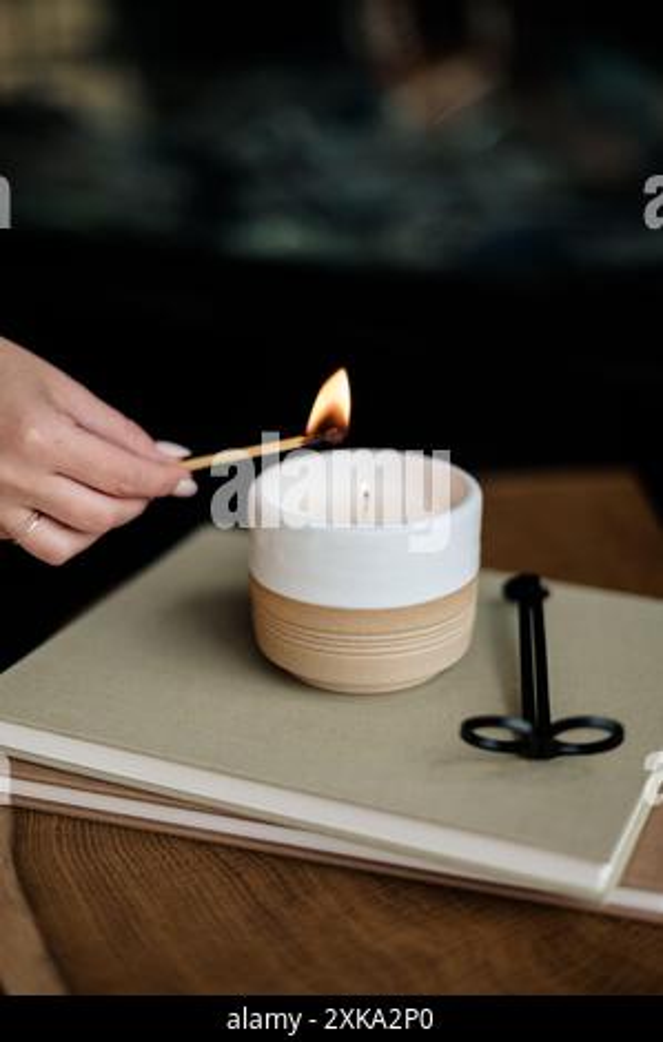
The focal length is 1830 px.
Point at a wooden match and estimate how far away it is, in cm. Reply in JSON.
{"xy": [264, 448], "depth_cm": 72.1}
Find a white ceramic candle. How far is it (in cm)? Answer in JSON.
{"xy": [364, 566], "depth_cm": 66.9}
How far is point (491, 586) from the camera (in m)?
0.797
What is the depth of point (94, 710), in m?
0.693
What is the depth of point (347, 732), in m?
0.676
